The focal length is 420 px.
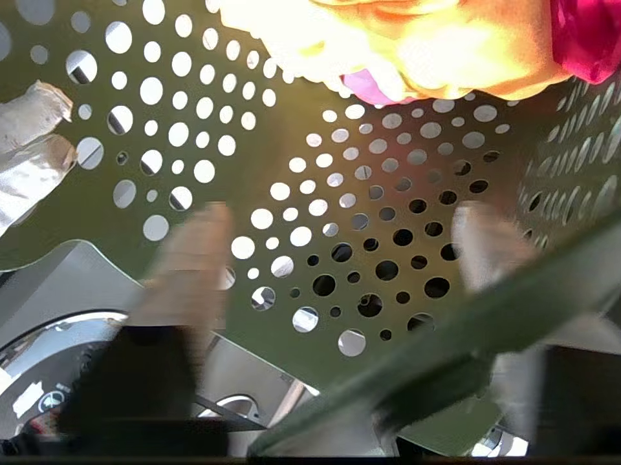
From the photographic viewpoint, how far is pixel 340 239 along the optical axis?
337 mm

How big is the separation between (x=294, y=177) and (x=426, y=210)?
4.53 inches

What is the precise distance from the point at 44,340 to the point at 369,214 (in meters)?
0.880

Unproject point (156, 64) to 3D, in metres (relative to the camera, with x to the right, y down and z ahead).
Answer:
(-0.104, -0.114, 0.281)

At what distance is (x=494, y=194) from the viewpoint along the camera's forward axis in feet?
1.058

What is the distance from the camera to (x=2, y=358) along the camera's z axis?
85.9 cm

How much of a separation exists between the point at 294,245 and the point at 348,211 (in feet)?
0.179

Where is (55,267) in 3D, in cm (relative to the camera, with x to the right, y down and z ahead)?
(-57.2, 7.7, 92.8)

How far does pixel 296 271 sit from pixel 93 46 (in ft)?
0.655

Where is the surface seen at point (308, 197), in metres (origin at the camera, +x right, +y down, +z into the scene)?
(-0.002, -0.030, 0.357)

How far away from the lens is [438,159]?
0.352 meters

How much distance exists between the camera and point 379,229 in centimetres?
33.5

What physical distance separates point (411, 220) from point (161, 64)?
216 mm

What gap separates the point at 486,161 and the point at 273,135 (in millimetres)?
180

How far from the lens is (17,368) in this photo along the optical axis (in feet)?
2.847

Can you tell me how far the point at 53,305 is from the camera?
3.121 feet

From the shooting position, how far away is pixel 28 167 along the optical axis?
0.575 feet

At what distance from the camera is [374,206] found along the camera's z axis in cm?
34.5
